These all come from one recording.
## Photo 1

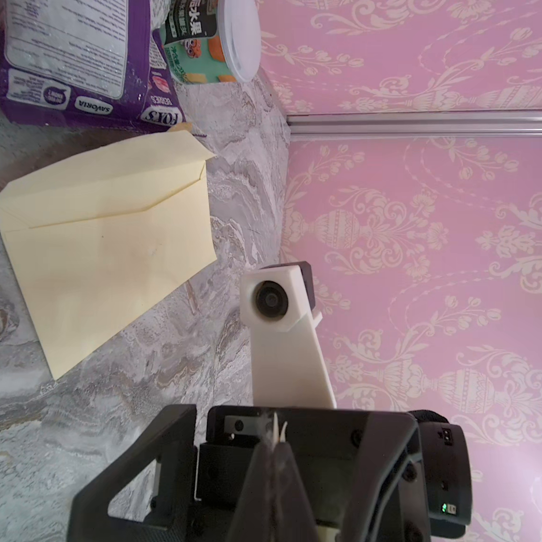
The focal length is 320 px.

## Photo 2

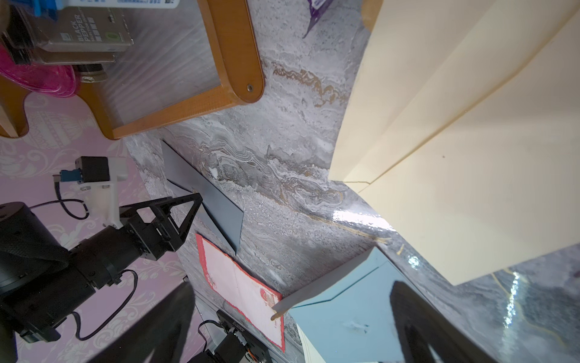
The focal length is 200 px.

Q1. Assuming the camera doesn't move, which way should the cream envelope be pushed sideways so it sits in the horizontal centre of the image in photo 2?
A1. left

